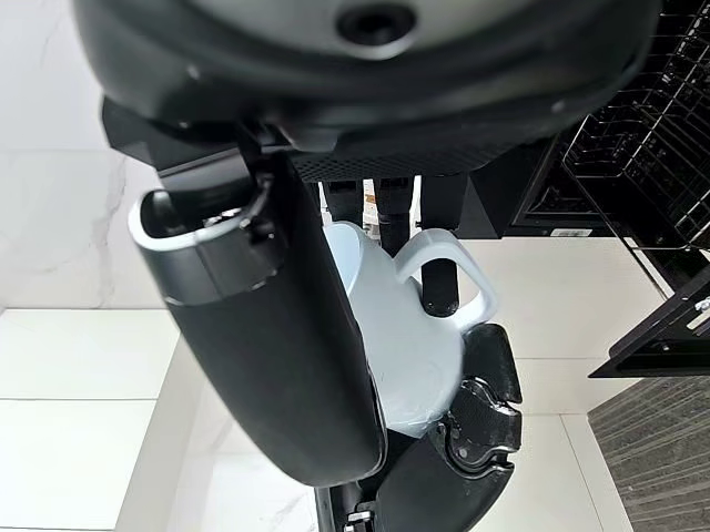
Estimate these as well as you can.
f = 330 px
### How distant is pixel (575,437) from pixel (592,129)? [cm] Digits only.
98.0

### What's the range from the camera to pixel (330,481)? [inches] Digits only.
3.7

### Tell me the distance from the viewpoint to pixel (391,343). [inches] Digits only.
5.6

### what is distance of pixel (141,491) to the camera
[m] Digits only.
1.011

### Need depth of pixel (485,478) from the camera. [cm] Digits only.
13.9

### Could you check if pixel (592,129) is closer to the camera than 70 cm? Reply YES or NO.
YES

